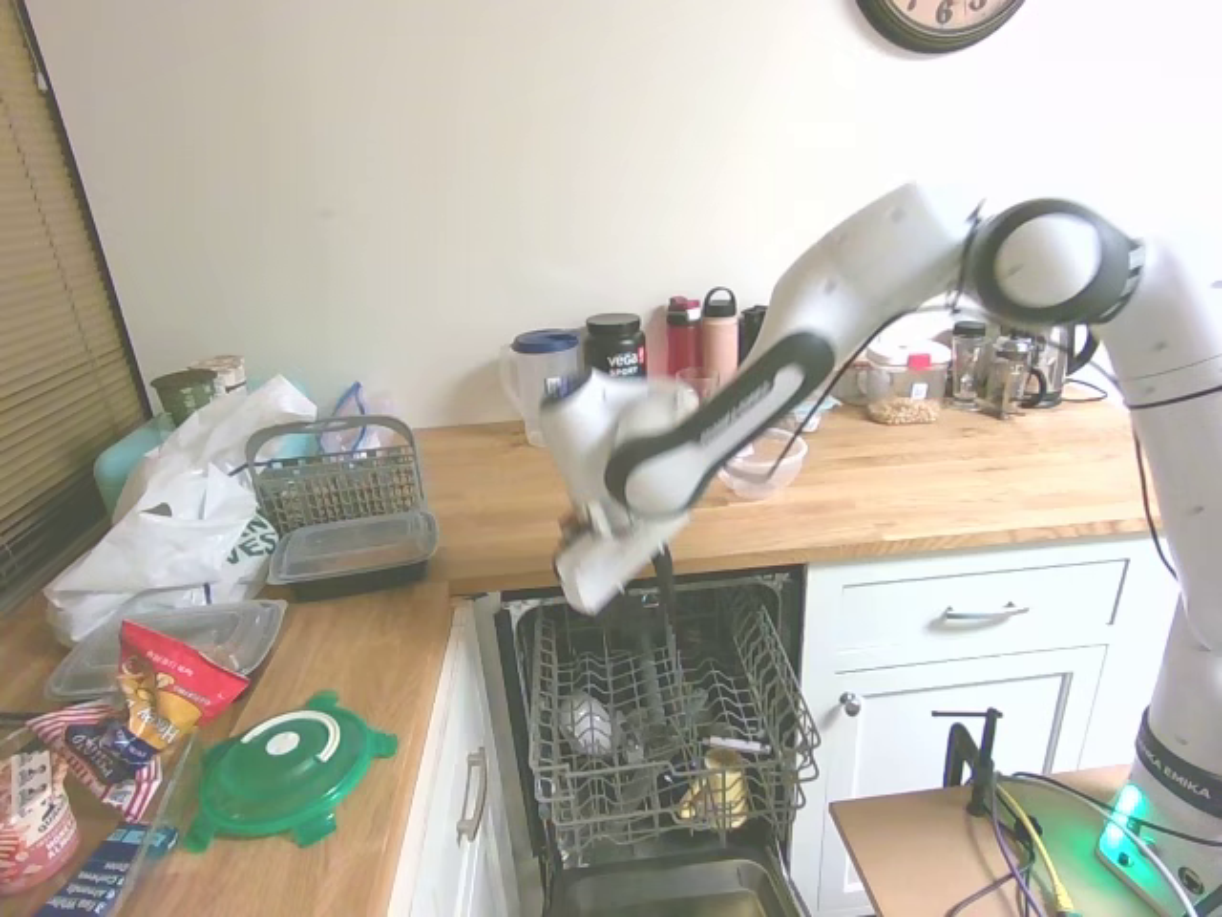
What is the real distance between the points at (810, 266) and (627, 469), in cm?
25.8
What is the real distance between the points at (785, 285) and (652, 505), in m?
0.25
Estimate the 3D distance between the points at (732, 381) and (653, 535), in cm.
29.2
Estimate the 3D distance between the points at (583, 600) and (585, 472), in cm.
15.8
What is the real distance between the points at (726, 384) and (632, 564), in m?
0.30
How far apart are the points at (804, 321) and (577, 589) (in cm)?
40.0
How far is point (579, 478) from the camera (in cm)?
85.0
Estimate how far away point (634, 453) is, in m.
0.74
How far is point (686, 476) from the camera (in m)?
0.73
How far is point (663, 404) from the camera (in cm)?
80.1
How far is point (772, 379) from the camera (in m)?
0.70
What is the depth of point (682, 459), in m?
0.73
